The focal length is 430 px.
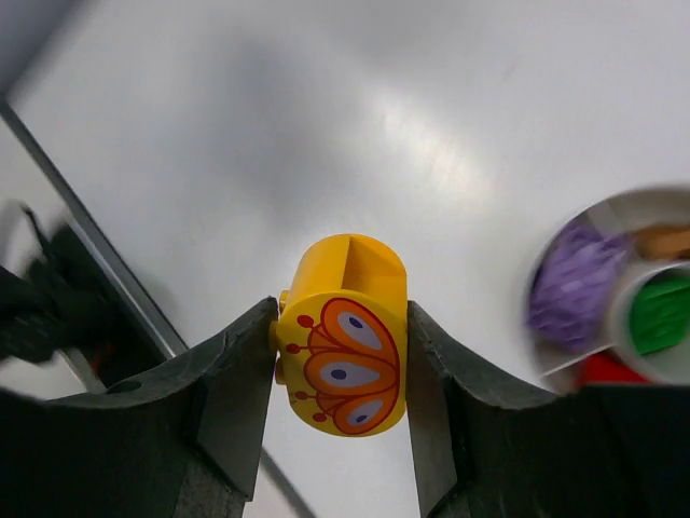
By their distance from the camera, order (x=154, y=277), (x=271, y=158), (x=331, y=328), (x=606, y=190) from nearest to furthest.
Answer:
1. (x=331, y=328)
2. (x=606, y=190)
3. (x=271, y=158)
4. (x=154, y=277)

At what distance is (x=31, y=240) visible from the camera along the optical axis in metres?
0.454

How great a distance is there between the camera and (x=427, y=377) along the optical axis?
0.093 m

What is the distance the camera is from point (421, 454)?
10.2 cm

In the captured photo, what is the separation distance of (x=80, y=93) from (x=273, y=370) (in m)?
0.454

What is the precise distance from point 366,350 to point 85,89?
470 mm

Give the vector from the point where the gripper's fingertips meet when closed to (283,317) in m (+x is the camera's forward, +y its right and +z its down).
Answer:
(-0.021, -0.016, 0.000)

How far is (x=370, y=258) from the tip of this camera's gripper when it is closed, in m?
0.021

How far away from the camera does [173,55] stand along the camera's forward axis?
0.412 m

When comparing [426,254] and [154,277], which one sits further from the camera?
[154,277]

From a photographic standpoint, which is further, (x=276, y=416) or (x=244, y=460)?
(x=276, y=416)

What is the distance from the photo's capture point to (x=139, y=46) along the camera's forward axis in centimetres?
42.2

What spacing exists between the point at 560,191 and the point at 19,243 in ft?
1.780

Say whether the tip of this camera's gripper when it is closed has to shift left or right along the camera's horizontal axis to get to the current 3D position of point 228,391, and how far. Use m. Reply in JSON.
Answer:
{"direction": "left", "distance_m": 0.022}

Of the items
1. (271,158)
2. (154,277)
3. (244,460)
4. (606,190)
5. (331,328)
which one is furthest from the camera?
(154,277)

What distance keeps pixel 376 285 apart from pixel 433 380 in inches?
2.39

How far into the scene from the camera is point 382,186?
1.178 ft

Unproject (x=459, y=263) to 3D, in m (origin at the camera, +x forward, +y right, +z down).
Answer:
(0.343, 0.086, 0.006)

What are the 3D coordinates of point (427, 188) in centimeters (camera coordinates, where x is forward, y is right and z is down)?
(34.9, 6.1, -5.6)

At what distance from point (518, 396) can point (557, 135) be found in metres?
0.310

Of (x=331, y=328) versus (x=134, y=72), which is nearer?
(x=331, y=328)

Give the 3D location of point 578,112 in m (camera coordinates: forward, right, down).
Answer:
(0.320, 0.171, -0.110)

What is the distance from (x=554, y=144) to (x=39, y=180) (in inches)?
20.00

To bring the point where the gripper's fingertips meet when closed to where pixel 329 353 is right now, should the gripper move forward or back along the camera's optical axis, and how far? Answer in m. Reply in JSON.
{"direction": "back", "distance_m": 0.019}

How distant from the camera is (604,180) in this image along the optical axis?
31.5cm

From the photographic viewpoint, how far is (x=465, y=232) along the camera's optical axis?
0.342 m

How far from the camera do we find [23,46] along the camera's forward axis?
477mm
